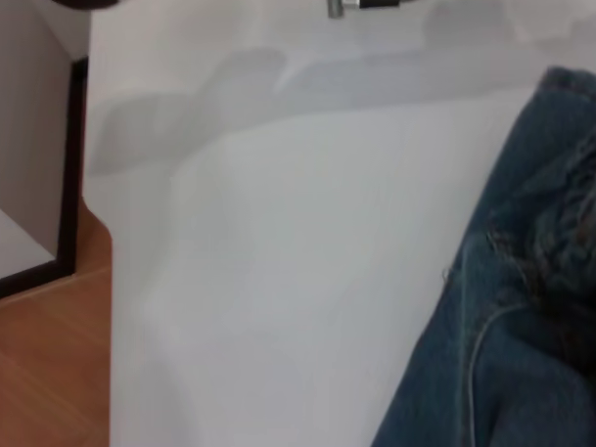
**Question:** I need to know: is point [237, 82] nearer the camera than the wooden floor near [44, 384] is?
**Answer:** yes

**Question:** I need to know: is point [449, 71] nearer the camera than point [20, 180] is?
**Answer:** yes

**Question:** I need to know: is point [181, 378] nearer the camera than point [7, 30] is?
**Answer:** yes

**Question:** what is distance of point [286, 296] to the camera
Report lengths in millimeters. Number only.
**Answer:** 360

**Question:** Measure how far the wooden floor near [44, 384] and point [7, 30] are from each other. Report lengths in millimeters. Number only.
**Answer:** 851

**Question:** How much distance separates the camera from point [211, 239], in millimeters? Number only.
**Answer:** 403

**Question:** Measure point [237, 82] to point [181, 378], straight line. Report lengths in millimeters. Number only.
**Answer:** 255

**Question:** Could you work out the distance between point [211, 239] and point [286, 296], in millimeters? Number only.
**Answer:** 75

